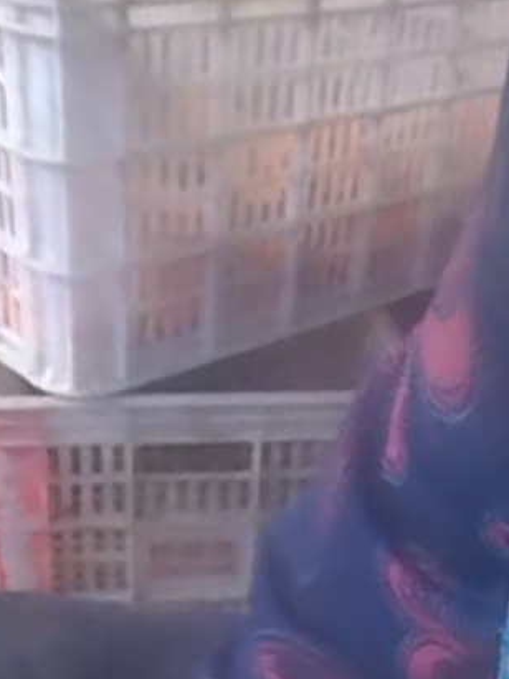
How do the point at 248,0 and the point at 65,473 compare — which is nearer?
the point at 248,0

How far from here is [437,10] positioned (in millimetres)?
905

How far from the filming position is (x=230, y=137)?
83.4 cm

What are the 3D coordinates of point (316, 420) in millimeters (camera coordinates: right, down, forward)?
(48, 63, 867)

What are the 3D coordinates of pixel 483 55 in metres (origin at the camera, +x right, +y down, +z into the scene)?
(0.193, -0.237, 0.967)

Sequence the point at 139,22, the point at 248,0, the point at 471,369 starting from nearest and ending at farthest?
1. the point at 471,369
2. the point at 139,22
3. the point at 248,0

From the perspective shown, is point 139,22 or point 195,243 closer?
point 139,22

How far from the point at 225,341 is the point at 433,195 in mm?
231

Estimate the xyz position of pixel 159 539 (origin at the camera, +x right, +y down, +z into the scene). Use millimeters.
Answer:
(-79, 165, 910)

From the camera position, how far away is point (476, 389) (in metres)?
0.255

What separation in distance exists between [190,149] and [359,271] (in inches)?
8.65

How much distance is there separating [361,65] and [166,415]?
304 millimetres

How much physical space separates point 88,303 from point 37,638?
410mm

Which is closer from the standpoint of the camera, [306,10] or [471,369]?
[471,369]

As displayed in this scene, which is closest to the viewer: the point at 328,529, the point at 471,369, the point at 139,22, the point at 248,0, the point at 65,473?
the point at 471,369

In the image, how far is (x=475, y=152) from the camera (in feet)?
3.275

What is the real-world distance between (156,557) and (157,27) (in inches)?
16.69

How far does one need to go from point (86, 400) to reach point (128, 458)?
6.2 cm

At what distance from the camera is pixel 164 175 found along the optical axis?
0.800 meters

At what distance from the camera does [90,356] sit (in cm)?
81.3

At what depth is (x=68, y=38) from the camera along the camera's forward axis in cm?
70.8

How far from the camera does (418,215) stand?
984 mm

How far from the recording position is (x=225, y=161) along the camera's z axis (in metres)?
0.841
